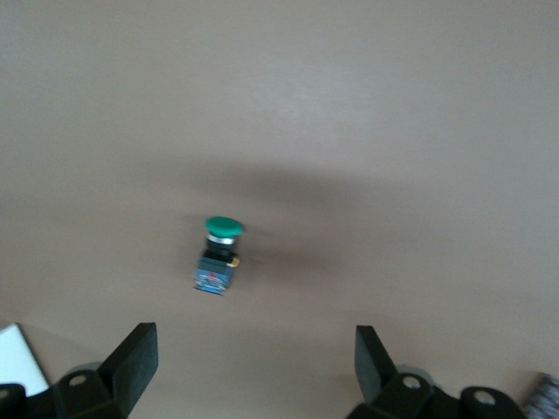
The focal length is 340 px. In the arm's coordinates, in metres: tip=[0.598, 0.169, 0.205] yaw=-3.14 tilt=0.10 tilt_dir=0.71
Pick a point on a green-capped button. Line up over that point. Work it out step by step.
Green-capped button: pixel (224, 227)
Where the gripper would land: (284, 230)
Offset right in the picture ≈ -0.062 m
Offset up in the picture ≈ 0.008 m
Picture right, in the arm's axes = (cos(yaw), sin(yaw)) = (cos(-3.14), sin(-3.14)) = (-1.000, -0.002)
Picture up, in the arm's axes = (-sin(yaw), cos(yaw)) = (0.002, -1.000)
Move = offset right × picture right + offset up × picture up = -0.062 × (-1.000, -0.002) + 0.008 × (0.002, -1.000) = (0.062, -0.008) m
Goal = tip + move = (0.598, 0.169) + (0.062, -0.008) = (0.660, 0.161) m
Distance to move = √(0.062² + (-0.008)²) = 0.063 m
Lined up already (within 0.02 m)? 0.063 ≥ 0.02, so no
